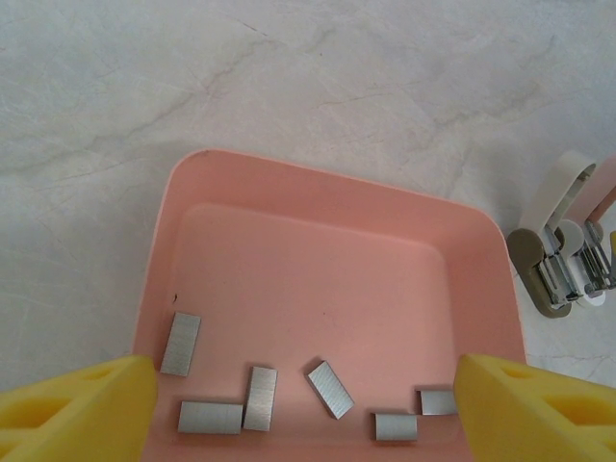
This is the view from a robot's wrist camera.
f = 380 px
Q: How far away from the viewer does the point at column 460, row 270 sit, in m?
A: 0.233 m or so.
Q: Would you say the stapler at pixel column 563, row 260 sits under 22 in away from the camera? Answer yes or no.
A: yes
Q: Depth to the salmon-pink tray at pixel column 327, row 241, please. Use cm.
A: About 22.0 cm.
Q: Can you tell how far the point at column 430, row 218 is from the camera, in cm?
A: Depth: 21.8 cm.
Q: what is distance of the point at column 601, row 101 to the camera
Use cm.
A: 39.2 cm, roughly.
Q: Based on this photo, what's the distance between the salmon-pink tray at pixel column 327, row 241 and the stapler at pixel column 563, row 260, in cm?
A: I'd say 17.1 cm.
